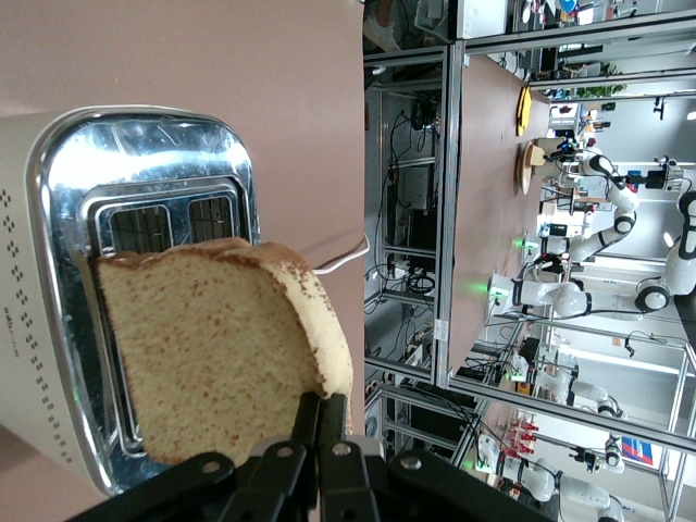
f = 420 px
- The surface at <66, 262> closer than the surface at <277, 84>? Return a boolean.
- True
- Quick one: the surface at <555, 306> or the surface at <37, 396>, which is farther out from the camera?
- The surface at <555, 306>.
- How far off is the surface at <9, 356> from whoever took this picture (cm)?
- 25.5 centimeters.
